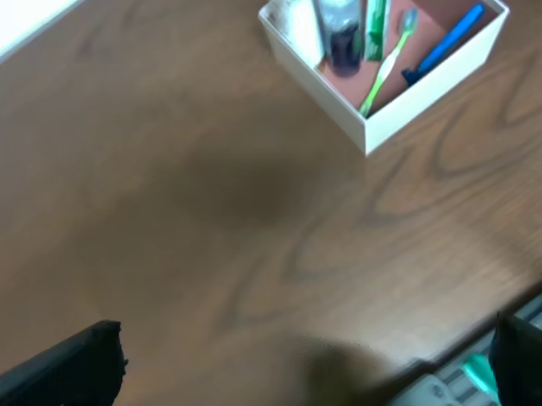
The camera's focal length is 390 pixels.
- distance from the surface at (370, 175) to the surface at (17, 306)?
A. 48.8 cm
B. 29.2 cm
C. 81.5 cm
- A.
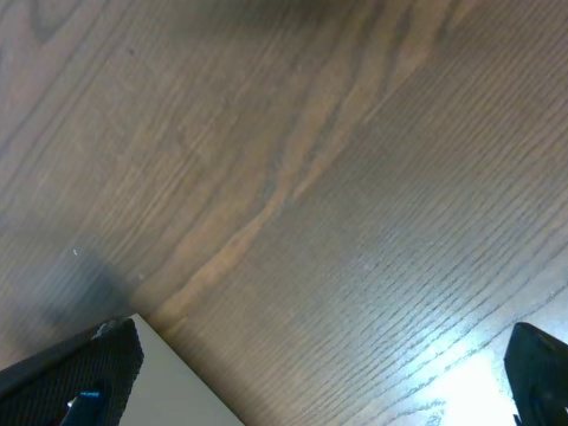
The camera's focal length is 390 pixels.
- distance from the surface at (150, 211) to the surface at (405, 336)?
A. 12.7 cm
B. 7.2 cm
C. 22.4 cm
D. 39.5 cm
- C.
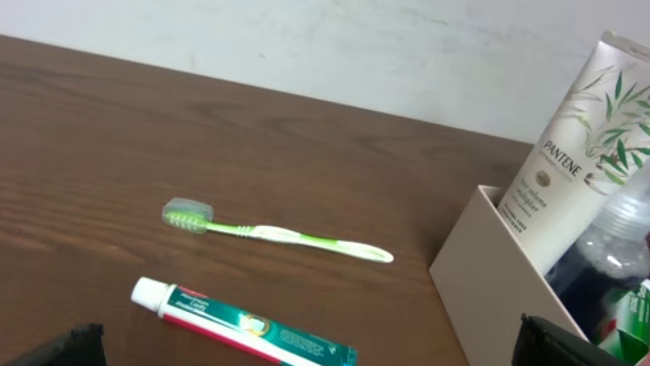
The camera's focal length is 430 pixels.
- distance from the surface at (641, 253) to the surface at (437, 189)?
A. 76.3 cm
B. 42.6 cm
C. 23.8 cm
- C.
